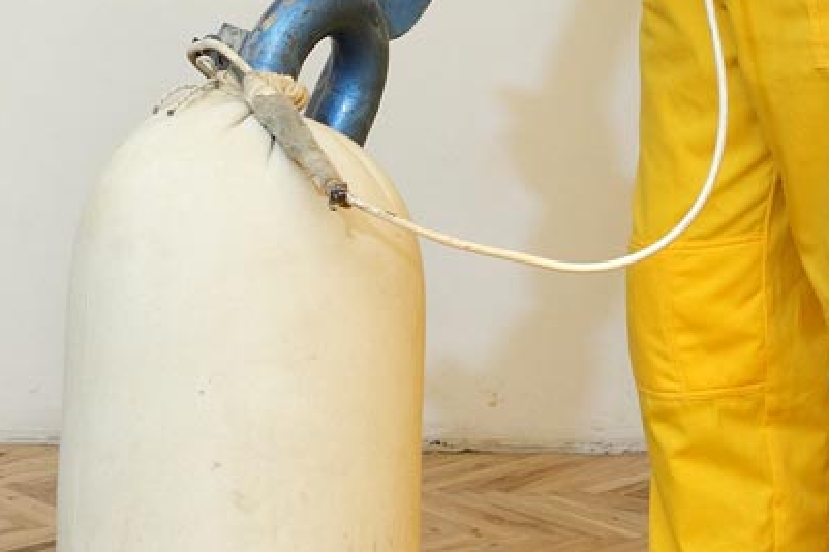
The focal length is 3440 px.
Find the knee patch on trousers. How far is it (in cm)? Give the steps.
Location: (699, 317)
Edges: (670, 393), (730, 238)
Size in the image = √((730 − 670)² + (393 − 238)²) = 166 px
Physical size ≈ 18.0 cm
Depth = focal length × physical size / size in the image = 3440 × 18.0 / 166 = 373.0 cm
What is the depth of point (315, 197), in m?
2.963
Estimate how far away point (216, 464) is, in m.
2.983
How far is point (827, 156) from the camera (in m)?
3.517
